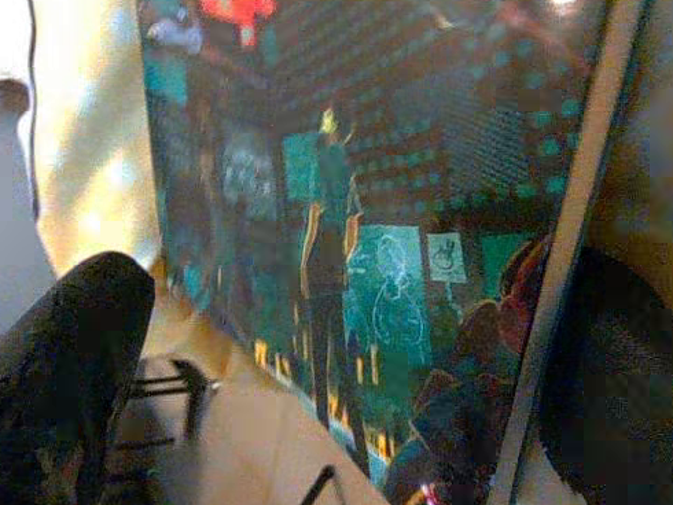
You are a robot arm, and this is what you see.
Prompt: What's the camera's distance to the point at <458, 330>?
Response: 8.2 cm

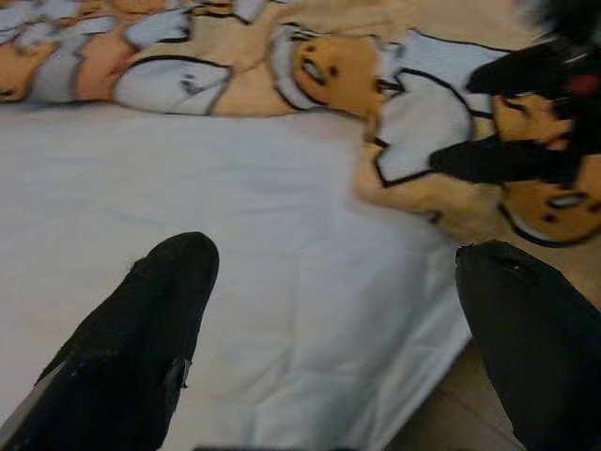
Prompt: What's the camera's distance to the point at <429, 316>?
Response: 32.8 cm

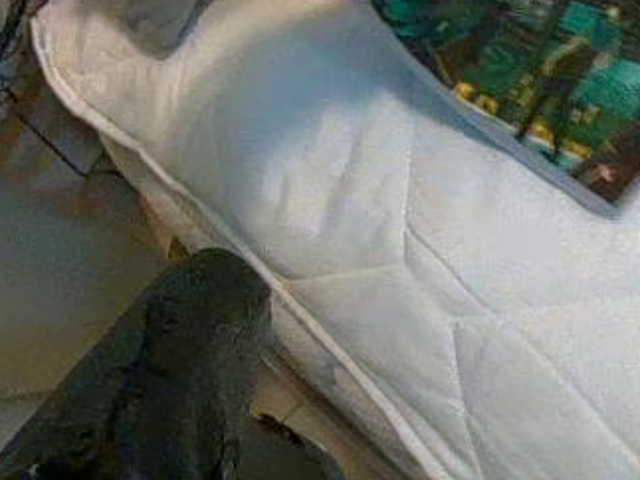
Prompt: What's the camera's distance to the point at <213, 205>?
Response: 41.6 cm

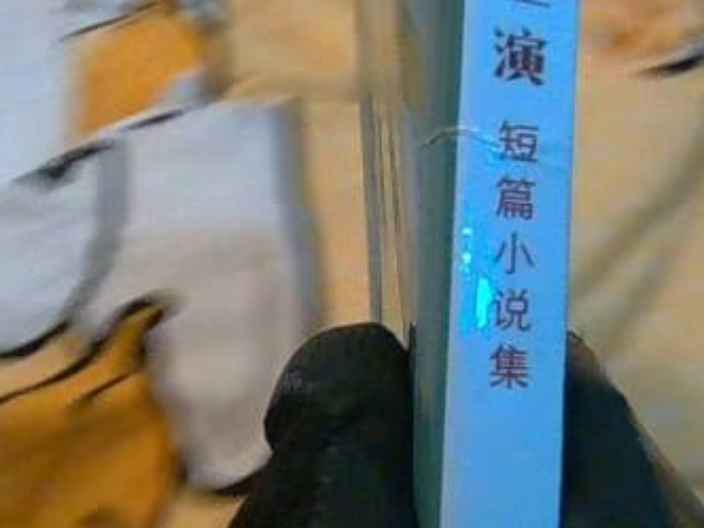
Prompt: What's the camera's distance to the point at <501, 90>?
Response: 6.5 cm

